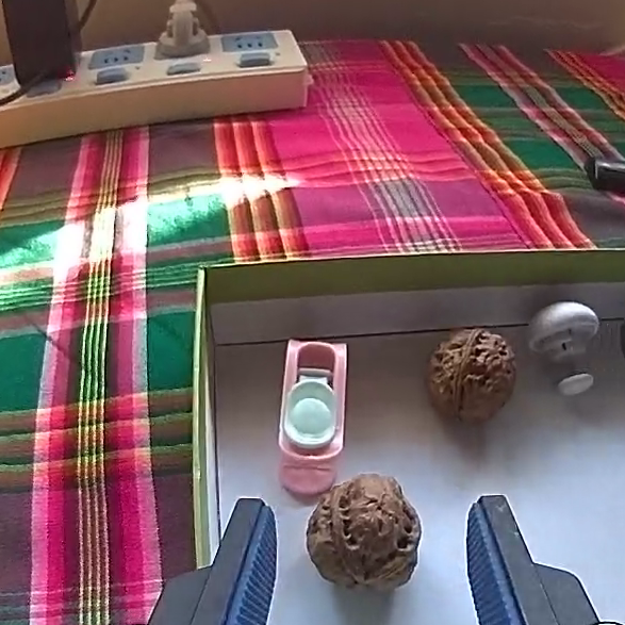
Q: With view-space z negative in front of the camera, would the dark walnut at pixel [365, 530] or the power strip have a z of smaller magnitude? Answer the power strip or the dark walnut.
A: The dark walnut
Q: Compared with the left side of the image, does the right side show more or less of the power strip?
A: Less
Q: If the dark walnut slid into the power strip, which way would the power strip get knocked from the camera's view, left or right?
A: Left
